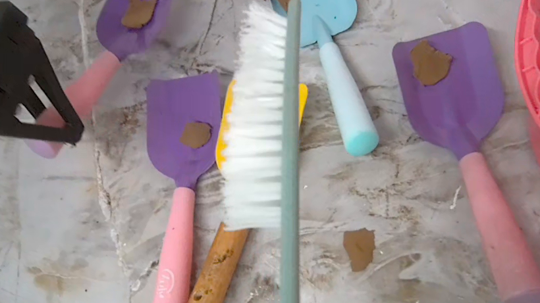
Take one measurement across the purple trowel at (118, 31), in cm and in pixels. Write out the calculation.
Actual span: about 4.9 cm
Edge pixels: (99, 16), (142, 50)
Apparent span = sqrt((142 - 99)^2 + (50 - 16)^2) = 55 px
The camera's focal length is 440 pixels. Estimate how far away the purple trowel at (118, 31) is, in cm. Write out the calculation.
Depth = focal length * actual span / apparent span = 440 * 4.9 / 55 = 39.2 cm
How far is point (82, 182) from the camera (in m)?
0.40
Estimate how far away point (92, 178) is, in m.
0.40
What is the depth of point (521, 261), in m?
0.26
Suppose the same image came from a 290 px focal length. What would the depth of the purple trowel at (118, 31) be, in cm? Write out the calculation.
Depth = focal length * actual span / apparent span = 290 * 4.9 / 55 = 25.8 cm
